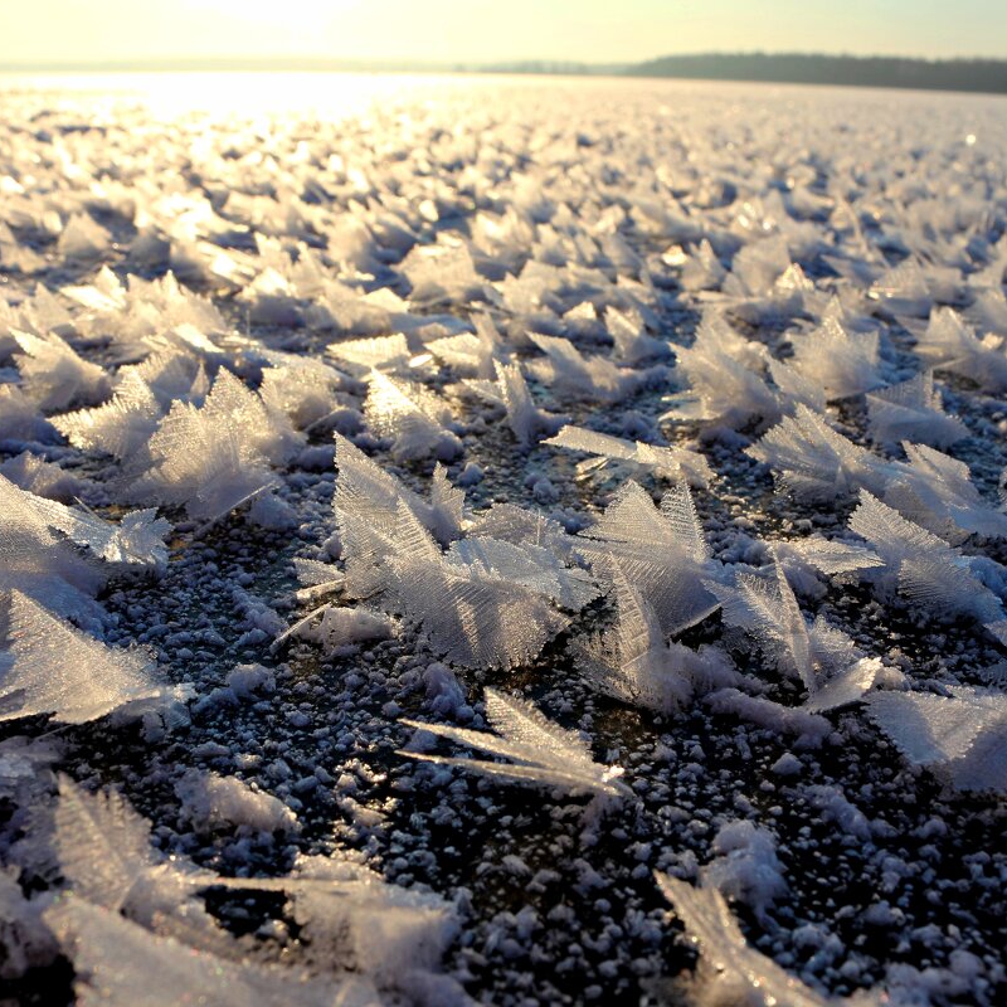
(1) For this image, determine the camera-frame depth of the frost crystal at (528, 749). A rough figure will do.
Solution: About 6 inches
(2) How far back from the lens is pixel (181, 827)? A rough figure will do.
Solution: About 6 inches
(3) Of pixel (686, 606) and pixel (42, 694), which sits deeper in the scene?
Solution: Pixel (686, 606)
